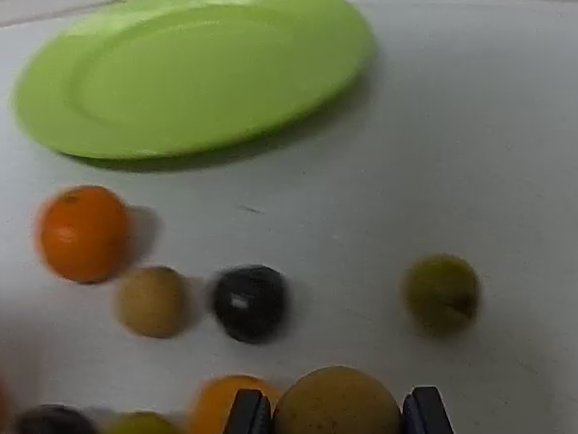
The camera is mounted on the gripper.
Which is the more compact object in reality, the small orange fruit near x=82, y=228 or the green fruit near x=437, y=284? green fruit
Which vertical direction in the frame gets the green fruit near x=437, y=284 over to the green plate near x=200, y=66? up
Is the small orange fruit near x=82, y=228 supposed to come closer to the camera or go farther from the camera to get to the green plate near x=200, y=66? farther
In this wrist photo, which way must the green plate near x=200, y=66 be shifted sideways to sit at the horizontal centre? right
